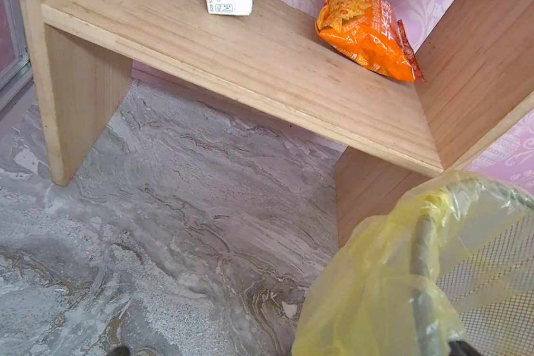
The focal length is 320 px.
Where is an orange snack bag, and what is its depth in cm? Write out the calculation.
Position in the image: (357, 24)
Edge pixels: (361, 65), (387, 2)
Apparent span = √((387 - 361)² + (65 - 2)²) = 68 px
Physical span ≈ 8.2 cm
Depth = focal length · physical span / apparent span = 320 · 8.2 / 68 = 38.6 cm
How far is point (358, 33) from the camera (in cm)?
35.4
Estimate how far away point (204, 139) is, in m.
0.514
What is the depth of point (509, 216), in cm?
24.0
